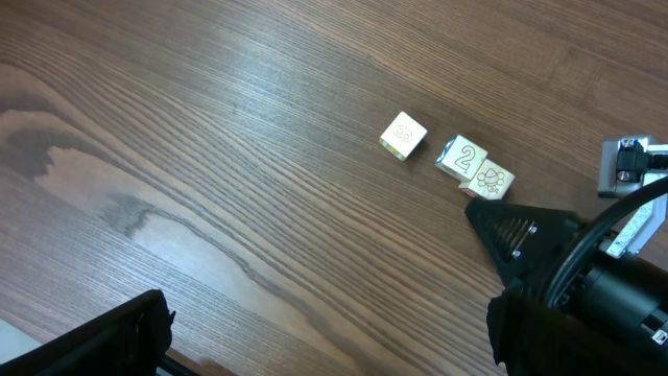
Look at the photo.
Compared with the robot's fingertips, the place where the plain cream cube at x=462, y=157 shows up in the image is higher.
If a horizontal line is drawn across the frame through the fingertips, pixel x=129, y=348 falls below it.
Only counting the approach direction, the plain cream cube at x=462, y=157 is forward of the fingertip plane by 20.4 centimetres.
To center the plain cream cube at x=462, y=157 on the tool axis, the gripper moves 11.1 centimetres right and 3.2 centimetres down.
